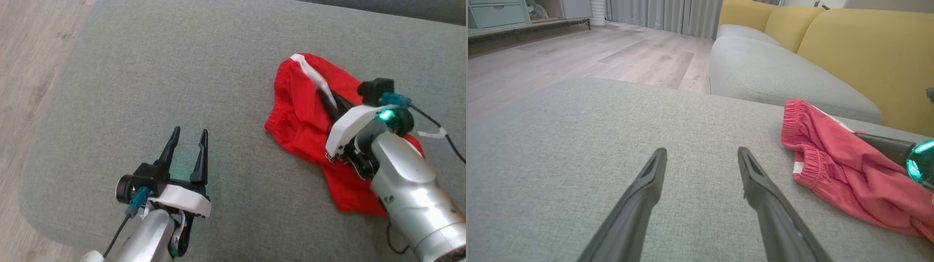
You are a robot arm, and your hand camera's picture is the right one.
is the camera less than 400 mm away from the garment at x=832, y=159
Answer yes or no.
yes

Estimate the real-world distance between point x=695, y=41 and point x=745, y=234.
3142 mm

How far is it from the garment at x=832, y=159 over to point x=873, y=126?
307 mm

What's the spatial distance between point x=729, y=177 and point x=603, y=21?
3300 mm

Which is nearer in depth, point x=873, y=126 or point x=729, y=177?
point x=729, y=177

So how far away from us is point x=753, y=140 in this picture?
240 mm

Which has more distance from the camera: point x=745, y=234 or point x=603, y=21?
point x=603, y=21

